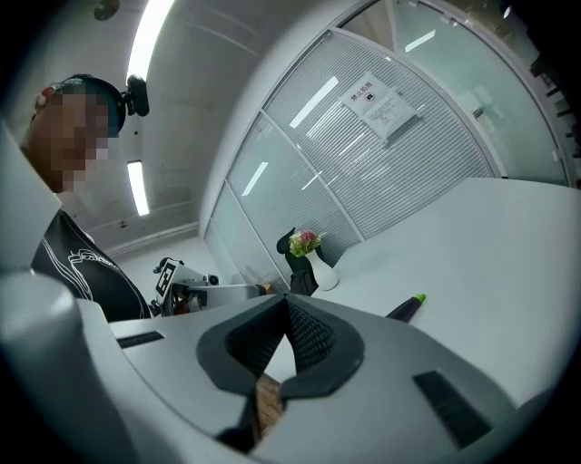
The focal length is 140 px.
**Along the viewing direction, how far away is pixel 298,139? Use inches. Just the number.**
44.3

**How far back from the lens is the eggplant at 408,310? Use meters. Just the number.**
0.217

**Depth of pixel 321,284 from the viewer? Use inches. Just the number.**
25.7

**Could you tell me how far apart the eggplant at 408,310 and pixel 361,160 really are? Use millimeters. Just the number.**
989

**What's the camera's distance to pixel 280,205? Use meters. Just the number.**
1.474

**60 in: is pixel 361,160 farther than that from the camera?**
No

